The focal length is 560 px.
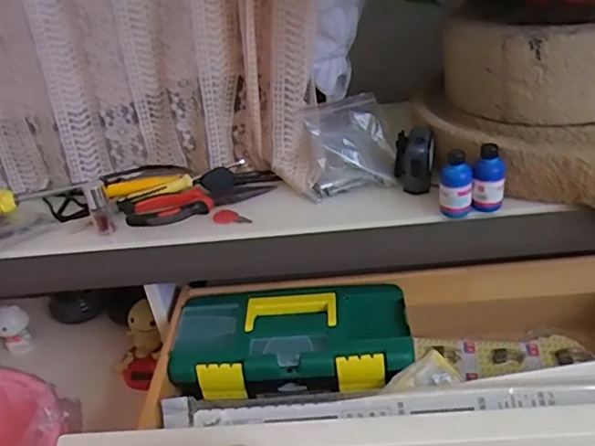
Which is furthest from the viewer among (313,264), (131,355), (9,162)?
(131,355)

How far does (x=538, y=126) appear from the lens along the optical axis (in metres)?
0.512

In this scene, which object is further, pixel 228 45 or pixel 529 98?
pixel 228 45

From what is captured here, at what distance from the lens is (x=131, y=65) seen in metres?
0.592

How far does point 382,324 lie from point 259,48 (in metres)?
0.312

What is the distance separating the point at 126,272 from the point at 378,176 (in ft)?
0.905

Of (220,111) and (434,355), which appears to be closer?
(434,355)

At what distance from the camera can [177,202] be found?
583mm

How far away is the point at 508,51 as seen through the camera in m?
0.493

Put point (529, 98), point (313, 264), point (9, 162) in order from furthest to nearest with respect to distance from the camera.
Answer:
point (9, 162) → point (313, 264) → point (529, 98)

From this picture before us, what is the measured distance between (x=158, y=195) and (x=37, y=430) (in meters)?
0.259

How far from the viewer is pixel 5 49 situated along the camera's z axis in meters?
0.552

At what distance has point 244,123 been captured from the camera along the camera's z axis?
24.42 inches

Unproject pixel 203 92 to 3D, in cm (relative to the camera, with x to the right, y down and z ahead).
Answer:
(-9.8, -13.6, 58.0)

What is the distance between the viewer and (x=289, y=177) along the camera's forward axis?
0.601m

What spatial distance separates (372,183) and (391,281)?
128 millimetres

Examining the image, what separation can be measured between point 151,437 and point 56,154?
354 mm

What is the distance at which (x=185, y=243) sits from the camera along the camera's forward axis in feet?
1.787

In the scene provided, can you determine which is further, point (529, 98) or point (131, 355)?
point (131, 355)

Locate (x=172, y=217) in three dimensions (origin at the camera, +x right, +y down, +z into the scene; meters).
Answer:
(-0.126, -0.005, 0.562)

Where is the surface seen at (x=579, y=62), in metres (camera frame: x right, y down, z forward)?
(0.240, -0.136, 0.471)

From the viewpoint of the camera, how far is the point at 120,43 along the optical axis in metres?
0.578

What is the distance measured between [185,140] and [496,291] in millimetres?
397
